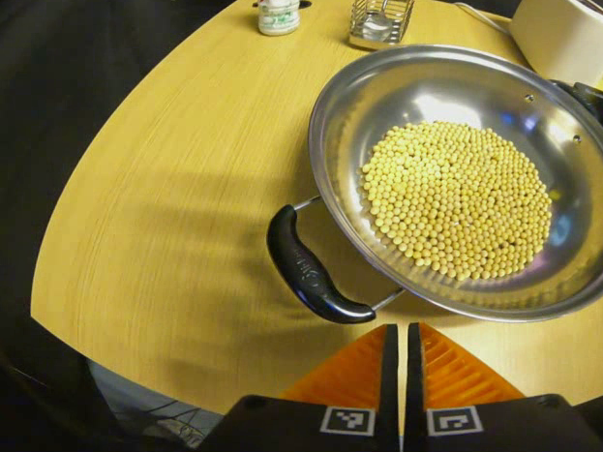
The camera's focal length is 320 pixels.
Please compute the straight-line distance between the spot at [226, 103] and the toaster near [567, 29]. I need it in centimetres. Just the number.
46.6
How far is the spot at [237, 91] from where the picture was taken? I need it in centimetres. Just the number.
32.5
Using depth, how far is the pot near [472, 181] from the spot at [366, 56]? I need it in centimetres. Just the number.
15.6
Give me the depth of the spot at [192, 360]. I need it in centimetres. Just the number.
19.8
Find the distance between the toaster near [567, 29] and the camera. I need it in centimetres. Just the number.
22.3
